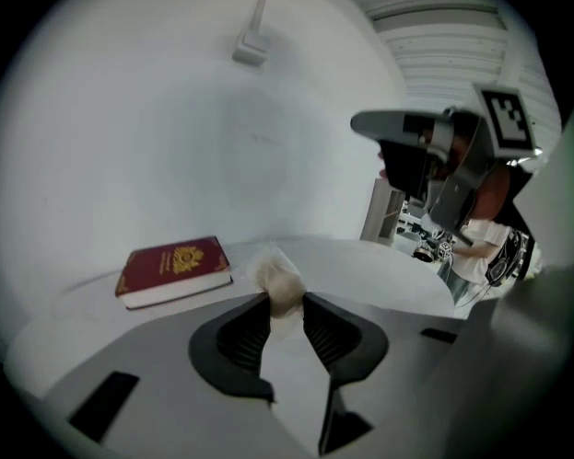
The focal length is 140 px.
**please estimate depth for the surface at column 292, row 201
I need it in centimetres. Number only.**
49.1

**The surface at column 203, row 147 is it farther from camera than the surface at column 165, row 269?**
Yes.

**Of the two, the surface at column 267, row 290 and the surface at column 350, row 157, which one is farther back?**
surface at column 350, row 157

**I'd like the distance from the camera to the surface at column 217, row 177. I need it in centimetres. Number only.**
31.2

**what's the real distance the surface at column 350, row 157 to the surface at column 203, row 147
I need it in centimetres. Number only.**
64.8

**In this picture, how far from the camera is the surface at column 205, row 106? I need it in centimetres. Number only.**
22.2

